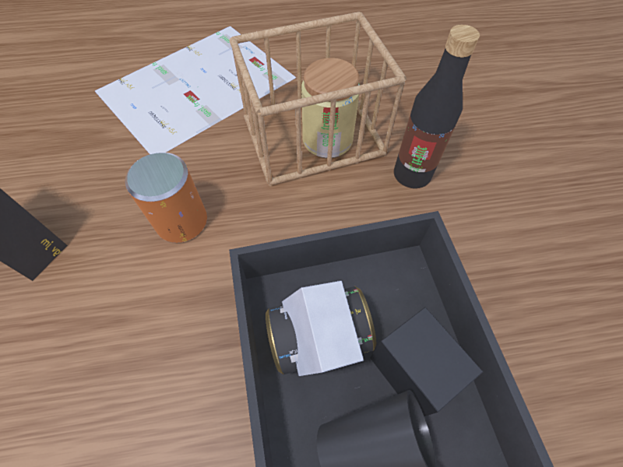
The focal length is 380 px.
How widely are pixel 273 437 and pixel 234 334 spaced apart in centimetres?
12.6

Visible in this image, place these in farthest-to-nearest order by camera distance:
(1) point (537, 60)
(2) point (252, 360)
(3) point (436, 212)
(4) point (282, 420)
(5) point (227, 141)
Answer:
(1) point (537, 60) > (5) point (227, 141) > (3) point (436, 212) > (4) point (282, 420) > (2) point (252, 360)

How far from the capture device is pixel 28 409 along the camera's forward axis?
1.409ft

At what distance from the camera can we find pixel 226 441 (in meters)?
0.41

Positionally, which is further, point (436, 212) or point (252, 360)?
point (436, 212)

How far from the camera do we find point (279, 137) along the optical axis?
635mm

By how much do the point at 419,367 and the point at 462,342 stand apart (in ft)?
0.37

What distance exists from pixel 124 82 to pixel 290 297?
56.0 cm

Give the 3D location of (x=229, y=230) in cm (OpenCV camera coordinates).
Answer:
(-11.7, -0.4, 54.6)

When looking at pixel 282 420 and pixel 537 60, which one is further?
pixel 537 60

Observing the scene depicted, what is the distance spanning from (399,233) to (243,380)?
26.0 cm

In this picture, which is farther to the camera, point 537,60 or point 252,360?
point 537,60

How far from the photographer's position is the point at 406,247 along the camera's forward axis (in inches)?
20.87

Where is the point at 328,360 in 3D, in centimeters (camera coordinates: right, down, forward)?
(1.5, 11.7, 35.2)

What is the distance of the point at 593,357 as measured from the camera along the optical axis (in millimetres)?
461

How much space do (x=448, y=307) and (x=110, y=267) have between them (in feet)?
1.47

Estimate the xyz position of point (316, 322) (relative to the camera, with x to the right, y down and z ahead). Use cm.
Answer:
(0.5, 8.4, 36.2)

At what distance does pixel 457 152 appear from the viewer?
62.1cm

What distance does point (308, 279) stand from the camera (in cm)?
50.6

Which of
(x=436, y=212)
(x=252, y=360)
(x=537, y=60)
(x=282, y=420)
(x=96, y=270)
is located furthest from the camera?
(x=537, y=60)

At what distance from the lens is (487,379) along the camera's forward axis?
0.41 metres

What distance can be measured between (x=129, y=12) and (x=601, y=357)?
1022 millimetres

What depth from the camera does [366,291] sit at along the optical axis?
1.635ft
